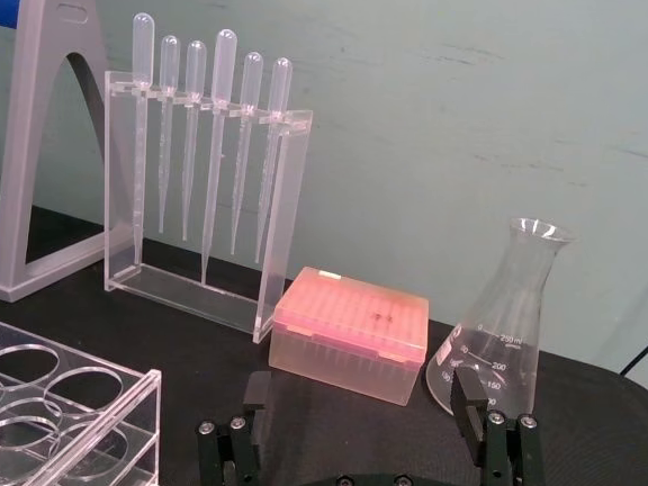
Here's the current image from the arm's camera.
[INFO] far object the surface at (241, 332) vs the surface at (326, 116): the surface at (326, 116)
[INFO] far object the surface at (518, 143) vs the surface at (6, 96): the surface at (6, 96)
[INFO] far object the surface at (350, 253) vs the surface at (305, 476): the surface at (350, 253)
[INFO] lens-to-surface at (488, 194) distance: 0.708 m
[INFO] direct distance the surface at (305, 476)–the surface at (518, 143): 0.587 m
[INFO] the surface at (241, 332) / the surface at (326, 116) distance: 0.438 m
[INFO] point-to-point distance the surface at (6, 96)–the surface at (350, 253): 0.733 m
